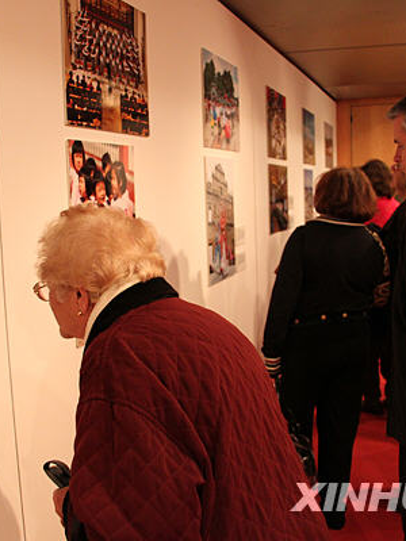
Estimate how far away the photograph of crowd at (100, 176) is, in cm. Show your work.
Opposite edges: (67, 140), (133, 214)
True size ≈ 38.2 cm
Size in the image = √((133 - 67)² + (214 - 140)²) = 99 px
Focal length ≈ 620 px
Distance from the camera = focal length · true size / size in the image = 620 · 38.2 / 99 = 239.2 cm
